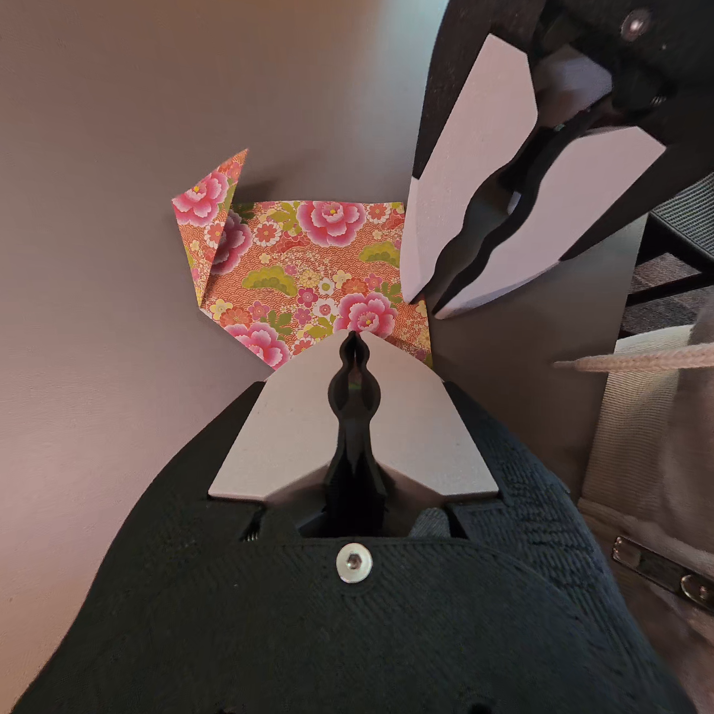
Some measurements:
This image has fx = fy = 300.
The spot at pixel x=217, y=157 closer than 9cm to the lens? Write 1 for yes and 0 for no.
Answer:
0
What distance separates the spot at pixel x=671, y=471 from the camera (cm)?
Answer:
11.7cm from the camera.
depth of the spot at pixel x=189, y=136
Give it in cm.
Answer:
About 14.4cm from the camera.
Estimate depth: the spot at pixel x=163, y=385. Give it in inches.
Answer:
Somewhere near 5.0in.
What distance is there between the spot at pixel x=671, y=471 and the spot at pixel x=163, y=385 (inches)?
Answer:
8.2in or so.
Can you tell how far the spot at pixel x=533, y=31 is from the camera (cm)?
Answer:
The depth is 8.4cm.
